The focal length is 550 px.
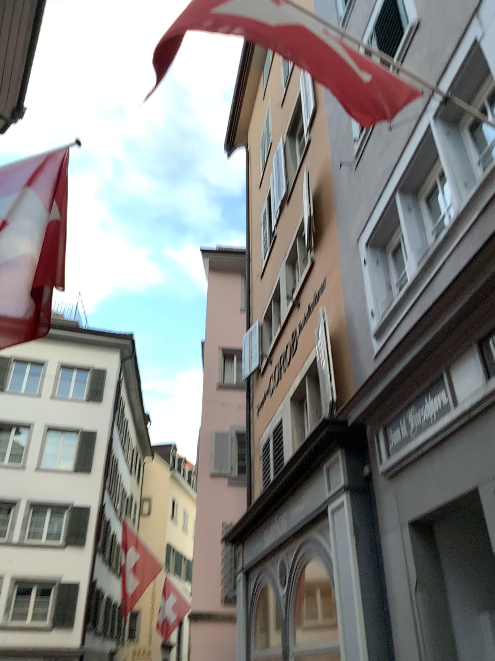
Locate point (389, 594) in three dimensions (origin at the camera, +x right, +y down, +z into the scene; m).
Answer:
(1.14, 2.15, 4.38)

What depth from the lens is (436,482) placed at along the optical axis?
159 inches

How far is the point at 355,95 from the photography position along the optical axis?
2.13m

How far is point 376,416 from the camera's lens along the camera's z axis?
4754mm

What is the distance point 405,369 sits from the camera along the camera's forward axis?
432 cm

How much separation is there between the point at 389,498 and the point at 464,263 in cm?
217

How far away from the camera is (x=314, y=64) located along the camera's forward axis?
6.95ft

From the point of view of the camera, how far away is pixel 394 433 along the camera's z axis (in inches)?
180

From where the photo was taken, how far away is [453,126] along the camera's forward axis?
425cm

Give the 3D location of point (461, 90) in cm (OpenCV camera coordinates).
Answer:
(167, -181, 425)

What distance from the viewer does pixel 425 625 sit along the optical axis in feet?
13.2

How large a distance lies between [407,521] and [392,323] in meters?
1.60

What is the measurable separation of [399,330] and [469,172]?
127 centimetres

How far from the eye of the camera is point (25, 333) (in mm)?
3387

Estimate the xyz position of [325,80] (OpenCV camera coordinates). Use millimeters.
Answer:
(299, -926, 2090)
